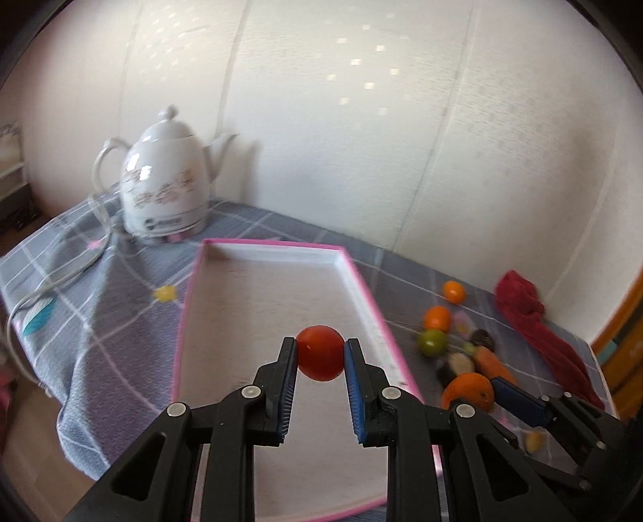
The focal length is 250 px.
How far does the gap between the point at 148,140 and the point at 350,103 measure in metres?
0.309

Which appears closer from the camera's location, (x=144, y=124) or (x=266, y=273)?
(x=266, y=273)

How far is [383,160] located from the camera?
362 mm

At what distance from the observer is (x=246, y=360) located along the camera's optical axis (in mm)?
206

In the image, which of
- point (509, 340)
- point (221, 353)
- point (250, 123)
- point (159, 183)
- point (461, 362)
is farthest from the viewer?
point (250, 123)

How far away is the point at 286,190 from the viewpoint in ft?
1.417

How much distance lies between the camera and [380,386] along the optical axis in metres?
0.083

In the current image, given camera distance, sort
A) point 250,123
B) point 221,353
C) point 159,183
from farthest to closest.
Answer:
point 250,123
point 159,183
point 221,353

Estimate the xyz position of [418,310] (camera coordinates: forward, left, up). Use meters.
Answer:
(0.324, -0.138, -0.042)

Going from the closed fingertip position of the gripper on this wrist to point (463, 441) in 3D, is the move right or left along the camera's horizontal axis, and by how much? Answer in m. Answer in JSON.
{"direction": "right", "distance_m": 0.042}

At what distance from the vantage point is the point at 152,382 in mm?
160

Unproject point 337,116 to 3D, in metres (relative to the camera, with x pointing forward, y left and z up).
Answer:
(0.337, -0.030, 0.266)

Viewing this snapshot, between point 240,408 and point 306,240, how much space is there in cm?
34.4

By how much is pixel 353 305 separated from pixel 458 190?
10.67 inches

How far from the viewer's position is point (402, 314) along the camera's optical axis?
1.012 feet

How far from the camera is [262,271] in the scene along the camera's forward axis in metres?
0.308

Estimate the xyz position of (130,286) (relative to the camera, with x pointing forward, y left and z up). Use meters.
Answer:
(0.221, 0.215, -0.007)

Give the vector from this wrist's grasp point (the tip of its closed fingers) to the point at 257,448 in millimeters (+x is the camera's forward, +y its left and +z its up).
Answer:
(17, 45, -89)

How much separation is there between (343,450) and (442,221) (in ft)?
1.264

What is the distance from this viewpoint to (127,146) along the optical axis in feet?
0.783

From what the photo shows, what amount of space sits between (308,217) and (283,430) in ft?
1.366

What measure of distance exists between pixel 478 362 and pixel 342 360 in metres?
0.228

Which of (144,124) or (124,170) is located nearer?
(124,170)

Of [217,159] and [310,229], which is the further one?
[310,229]

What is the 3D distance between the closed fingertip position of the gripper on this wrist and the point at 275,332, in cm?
11.9

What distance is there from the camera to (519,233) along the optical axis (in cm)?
34.8

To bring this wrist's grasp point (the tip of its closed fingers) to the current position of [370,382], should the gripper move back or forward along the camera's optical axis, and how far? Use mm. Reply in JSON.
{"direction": "back", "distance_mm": 46}
